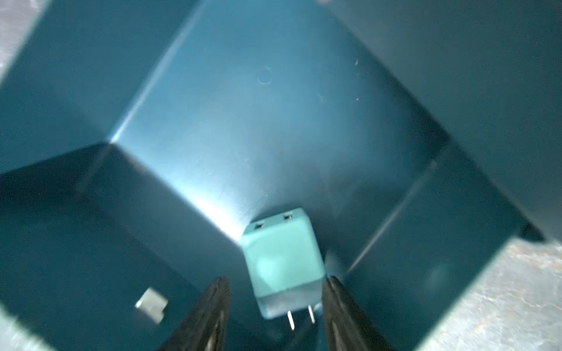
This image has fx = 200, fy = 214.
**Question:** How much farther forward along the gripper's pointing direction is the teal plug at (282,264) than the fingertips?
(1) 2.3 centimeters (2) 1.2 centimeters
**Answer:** (2) 1.2 centimeters

